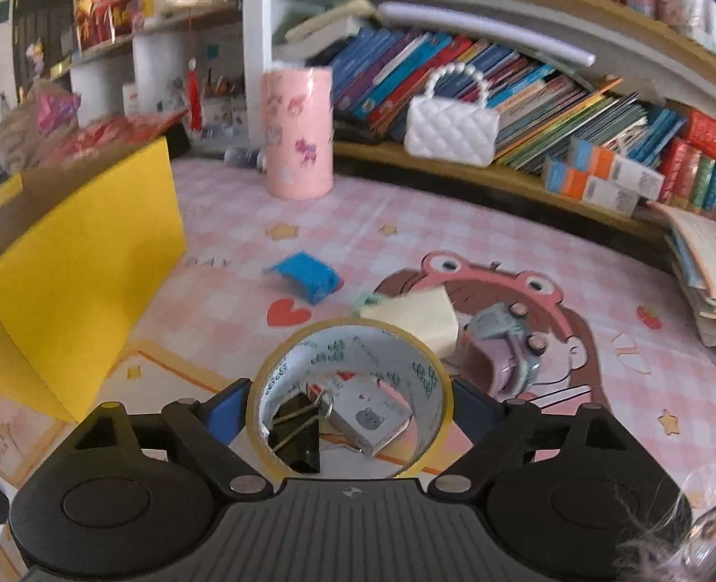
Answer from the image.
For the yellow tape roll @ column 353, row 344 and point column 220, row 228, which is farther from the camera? point column 220, row 228
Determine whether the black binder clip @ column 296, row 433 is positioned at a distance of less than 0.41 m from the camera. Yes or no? yes
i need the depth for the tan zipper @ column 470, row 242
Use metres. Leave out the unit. not in this picture
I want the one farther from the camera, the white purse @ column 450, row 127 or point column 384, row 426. white purse @ column 450, row 127
